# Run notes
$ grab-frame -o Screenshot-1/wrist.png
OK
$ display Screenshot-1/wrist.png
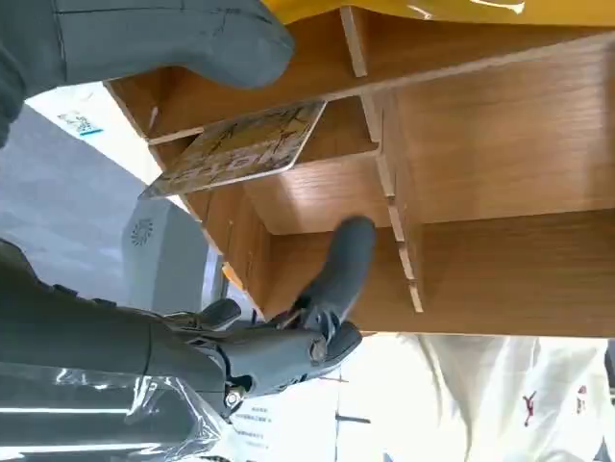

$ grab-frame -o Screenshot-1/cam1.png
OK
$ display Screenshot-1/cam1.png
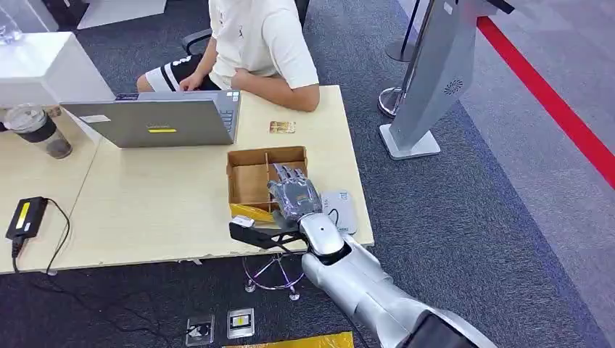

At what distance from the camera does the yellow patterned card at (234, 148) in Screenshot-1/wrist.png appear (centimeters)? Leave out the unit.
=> 13.8
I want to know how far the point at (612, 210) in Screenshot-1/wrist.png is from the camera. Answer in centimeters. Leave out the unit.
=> 21.2
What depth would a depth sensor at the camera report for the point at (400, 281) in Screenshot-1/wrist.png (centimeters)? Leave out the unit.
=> 23.6
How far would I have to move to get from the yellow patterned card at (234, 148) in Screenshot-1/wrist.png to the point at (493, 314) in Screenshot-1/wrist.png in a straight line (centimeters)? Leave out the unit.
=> 15.3
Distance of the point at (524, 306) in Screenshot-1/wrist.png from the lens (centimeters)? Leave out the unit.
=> 20.8
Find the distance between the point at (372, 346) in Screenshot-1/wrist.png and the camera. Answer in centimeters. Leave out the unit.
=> 54.4
